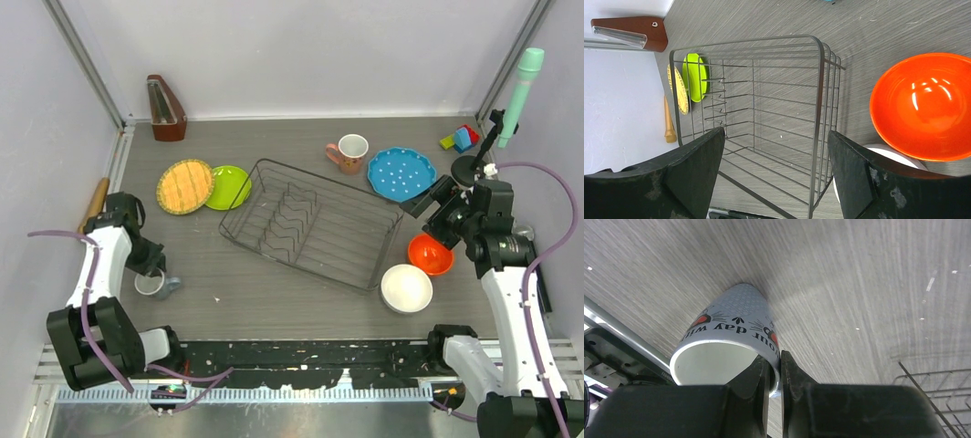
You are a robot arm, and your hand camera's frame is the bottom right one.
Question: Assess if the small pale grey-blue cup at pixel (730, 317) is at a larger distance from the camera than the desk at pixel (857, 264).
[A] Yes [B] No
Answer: B

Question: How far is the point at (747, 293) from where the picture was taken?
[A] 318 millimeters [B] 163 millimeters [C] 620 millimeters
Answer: B

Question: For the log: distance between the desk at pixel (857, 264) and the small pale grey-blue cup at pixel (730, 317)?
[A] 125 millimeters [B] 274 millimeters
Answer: A

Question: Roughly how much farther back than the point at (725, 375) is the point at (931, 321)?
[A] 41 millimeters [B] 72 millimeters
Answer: B

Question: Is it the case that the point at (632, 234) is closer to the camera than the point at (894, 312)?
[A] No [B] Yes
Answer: B

